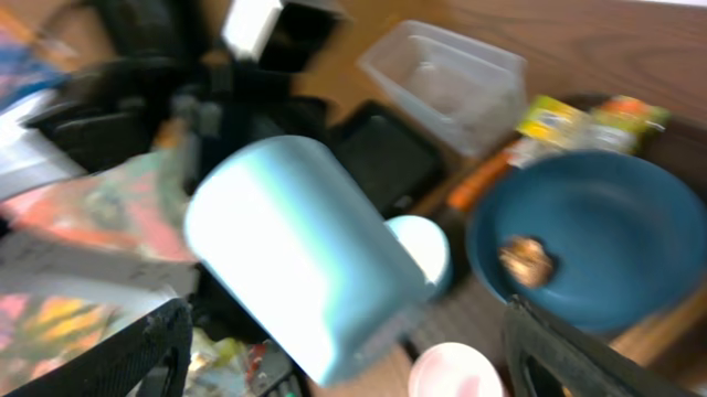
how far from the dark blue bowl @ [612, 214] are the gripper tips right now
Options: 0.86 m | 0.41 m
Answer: 0.41 m
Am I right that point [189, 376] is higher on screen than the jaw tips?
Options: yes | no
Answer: no
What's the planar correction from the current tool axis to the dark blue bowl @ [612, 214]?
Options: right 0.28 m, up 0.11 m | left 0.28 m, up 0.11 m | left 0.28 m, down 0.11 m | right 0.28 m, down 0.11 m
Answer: right 0.28 m, down 0.11 m
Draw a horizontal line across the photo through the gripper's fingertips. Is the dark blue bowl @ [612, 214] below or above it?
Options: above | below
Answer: above
